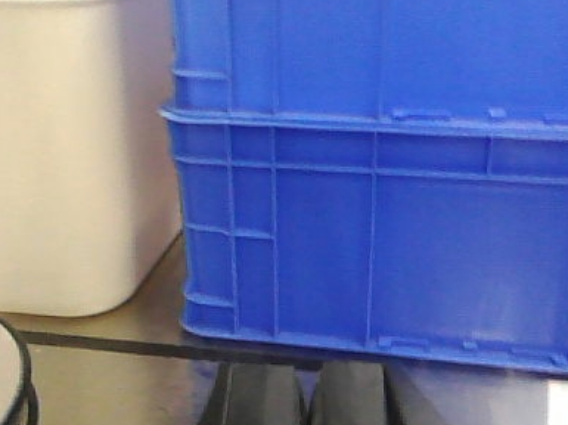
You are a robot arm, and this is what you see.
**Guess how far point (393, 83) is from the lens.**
around 42.6 centimetres

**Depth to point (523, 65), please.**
around 40.8 centimetres

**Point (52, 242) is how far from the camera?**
around 51.8 centimetres

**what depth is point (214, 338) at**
around 51.5 centimetres

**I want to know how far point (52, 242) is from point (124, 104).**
around 11.1 centimetres

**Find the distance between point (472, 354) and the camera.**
around 47.7 centimetres

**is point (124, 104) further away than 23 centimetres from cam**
yep

